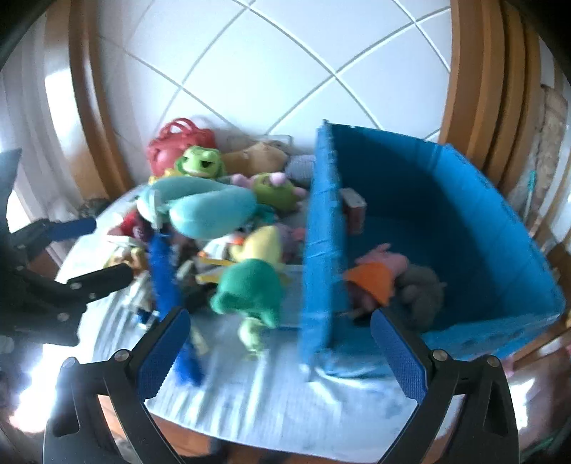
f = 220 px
If you stretched a string from the spot at pixel (350, 107) straight to the spot at pixel (247, 422), how long would it be in inches?
Answer:
As the crow flies, the spot at pixel (350, 107) to the spot at pixel (247, 422) is 38.4 in.
How much is the distance from the spot at pixel (366, 157) to the spot at pixel (249, 92) in inches?
Answer:
Taking depth into account, the spot at pixel (366, 157) and the spot at pixel (249, 92) are 20.1 in apart.
How far from the camera would you say the spot at pixel (240, 385) is in inches?
Answer:
The spot at pixel (240, 385) lies at roughly 13.8 in from the camera.
How far is the spot at pixel (240, 385) away from the spot at pixel (460, 231) in inches?
Answer:
The Euclidean distance from the spot at pixel (240, 385) to the spot at pixel (460, 231) measures 23.9 in.
